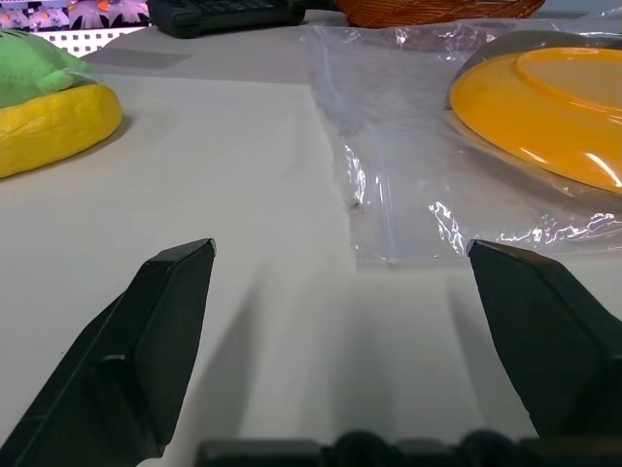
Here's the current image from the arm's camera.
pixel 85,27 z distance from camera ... 68 cm
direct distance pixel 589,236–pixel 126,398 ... 18 cm
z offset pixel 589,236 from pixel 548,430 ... 9 cm
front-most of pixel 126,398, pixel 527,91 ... pixel 126,398
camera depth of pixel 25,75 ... 25 cm
